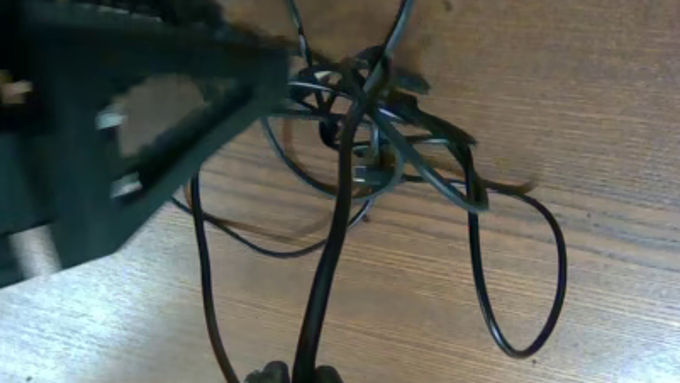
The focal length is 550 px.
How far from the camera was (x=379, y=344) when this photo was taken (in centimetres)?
32.5

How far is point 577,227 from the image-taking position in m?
0.28

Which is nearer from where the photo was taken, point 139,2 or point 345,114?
point 139,2

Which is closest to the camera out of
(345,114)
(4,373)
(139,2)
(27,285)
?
(139,2)

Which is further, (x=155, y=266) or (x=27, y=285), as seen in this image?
(x=27, y=285)

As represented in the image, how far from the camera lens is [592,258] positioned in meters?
0.28

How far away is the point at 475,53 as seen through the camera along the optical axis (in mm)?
273

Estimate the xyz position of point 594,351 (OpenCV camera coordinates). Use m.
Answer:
(0.130, 0.082, 0.290)

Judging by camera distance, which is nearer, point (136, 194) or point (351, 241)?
point (136, 194)

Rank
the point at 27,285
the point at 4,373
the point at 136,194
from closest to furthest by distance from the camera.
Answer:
1. the point at 136,194
2. the point at 27,285
3. the point at 4,373

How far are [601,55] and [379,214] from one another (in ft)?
0.43

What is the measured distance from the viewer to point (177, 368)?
374mm

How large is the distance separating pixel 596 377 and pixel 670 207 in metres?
0.10

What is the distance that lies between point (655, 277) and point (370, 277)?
142mm

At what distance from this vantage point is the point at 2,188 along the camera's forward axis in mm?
118

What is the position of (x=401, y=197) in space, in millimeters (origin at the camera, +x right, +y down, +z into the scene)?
(32, 3, 300)

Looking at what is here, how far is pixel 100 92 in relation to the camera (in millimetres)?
126

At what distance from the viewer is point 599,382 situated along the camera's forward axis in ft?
0.96

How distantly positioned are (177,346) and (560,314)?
9.52 inches

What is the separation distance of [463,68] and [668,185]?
0.11 metres

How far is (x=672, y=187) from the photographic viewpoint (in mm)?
262

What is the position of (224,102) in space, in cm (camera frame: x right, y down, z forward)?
(-3.5, -2.7, 16.7)

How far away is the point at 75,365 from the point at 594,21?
0.41 meters
